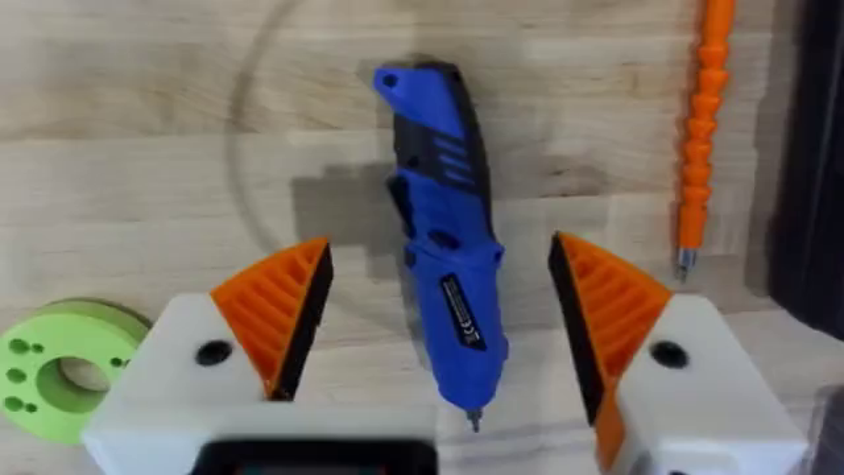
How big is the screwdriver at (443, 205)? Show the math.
Physical span ≈ 19.5 cm
Opposite edges: (415, 64), (483, 407)
Apparent span = sqrt((483 - 415)^2 + (407 - 64)^2) = 350 px
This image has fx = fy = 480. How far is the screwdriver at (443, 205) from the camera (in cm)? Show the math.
Distance = focal length * physical span / apparent span = 480 * 19.5 / 350 = 26.7 cm
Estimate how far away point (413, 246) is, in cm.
25.7
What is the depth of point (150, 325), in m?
0.287
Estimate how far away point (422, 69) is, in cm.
22.9
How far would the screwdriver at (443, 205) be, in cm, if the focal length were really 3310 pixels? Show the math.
Distance = focal length * physical span / apparent span = 3310 * 19.5 / 350 = 184.4 cm
